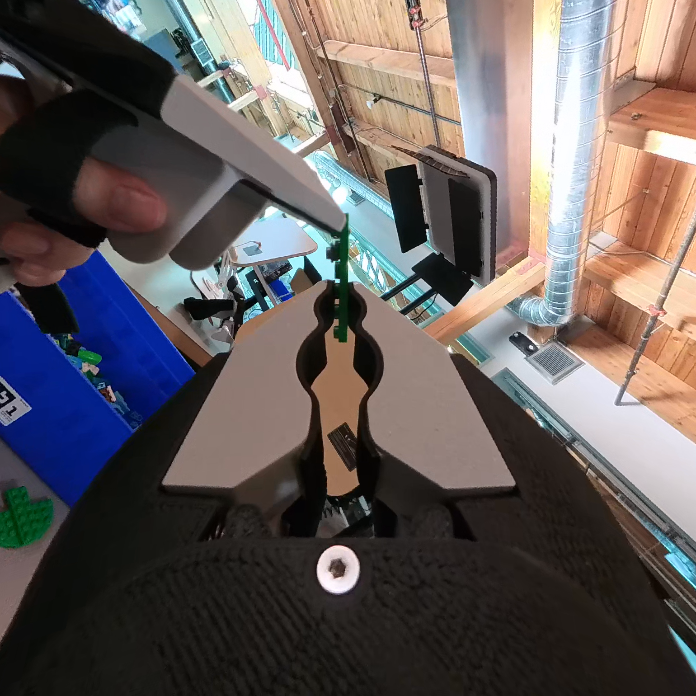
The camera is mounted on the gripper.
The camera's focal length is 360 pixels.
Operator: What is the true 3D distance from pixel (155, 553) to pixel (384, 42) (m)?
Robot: Around 5.5 m
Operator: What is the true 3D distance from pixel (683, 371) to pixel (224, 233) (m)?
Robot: Around 4.5 m
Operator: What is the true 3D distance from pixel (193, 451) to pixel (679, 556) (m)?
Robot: Around 4.3 m
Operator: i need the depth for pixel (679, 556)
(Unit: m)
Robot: Around 3.1 m
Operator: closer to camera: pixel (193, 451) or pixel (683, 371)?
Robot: Pixel (193, 451)
